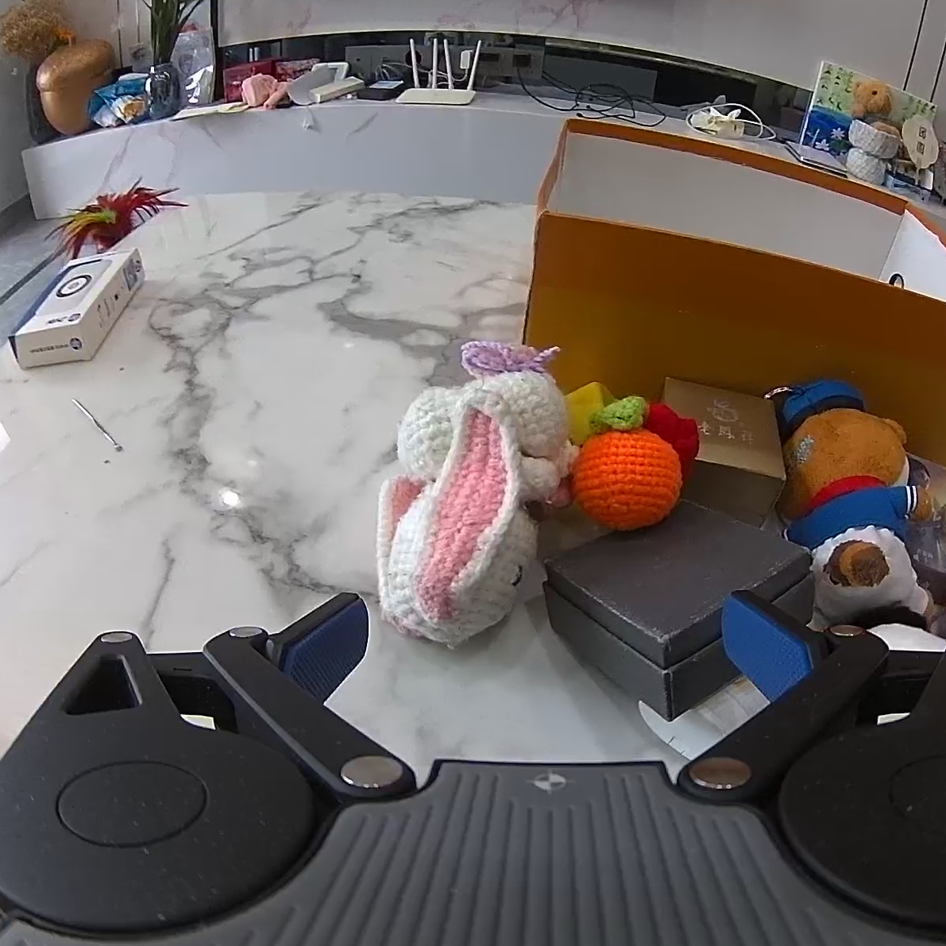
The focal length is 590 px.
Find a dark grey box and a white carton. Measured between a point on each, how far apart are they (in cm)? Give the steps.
Dark grey box: at (635, 603), depth ~ 18.5 cm
White carton: at (75, 313), depth ~ 30.7 cm
Gap across the image ~ 38.7 cm
Depth gap = 30.7 - 18.5 = 12.2 cm
Distance = sqrt(gap across the image**2 + depth gap**2) = sqrt(38.7**2 + 12.2**2) = 40.6 cm
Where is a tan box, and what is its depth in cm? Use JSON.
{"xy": [736, 477], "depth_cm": 25.1}
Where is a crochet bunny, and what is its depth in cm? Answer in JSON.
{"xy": [485, 449], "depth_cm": 20.2}
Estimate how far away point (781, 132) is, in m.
1.440
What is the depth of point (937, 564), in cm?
24.4
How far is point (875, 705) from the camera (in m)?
0.086
